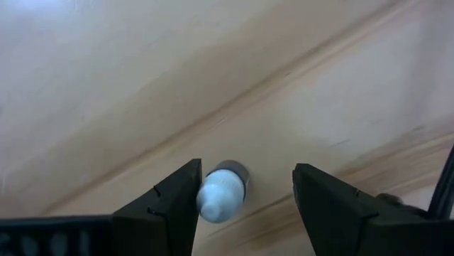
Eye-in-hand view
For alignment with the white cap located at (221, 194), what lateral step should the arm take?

Left by 0.013 meters.

